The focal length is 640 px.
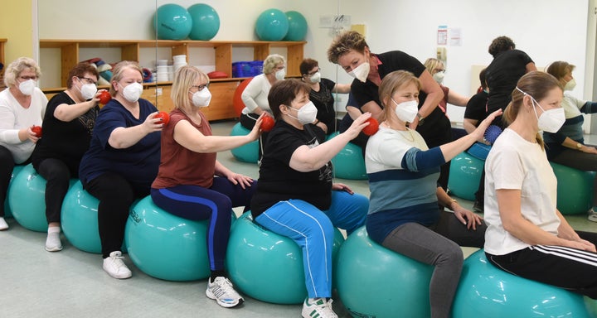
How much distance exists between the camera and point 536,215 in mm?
2422

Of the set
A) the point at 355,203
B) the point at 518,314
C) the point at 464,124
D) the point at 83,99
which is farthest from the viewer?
the point at 464,124

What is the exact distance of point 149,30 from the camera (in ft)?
19.4

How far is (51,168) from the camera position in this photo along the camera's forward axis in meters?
3.91

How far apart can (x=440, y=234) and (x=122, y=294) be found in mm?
1607

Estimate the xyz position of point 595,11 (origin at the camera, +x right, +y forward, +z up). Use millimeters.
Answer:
(2733, 5863, 1361)

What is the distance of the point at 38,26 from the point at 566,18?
16.0ft

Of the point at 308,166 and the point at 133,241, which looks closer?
the point at 308,166

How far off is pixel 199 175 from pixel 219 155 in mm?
3300

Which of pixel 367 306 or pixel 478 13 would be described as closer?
pixel 367 306

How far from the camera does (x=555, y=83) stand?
246 centimetres

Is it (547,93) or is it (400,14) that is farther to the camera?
(400,14)

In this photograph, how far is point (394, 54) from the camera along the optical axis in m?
3.59

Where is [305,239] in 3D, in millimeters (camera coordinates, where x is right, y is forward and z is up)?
(31, 2830, -359)

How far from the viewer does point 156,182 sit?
330cm

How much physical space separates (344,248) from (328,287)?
19 cm

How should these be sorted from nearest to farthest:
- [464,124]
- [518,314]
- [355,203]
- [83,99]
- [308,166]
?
[518,314] → [308,166] → [355,203] → [83,99] → [464,124]

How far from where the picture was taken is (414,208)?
267cm

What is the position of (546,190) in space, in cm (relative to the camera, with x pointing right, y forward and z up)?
(94, 242, -12)

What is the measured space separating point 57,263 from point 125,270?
0.51m

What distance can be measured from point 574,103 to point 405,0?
5.12ft

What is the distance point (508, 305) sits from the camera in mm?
2320

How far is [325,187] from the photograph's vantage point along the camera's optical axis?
121 inches
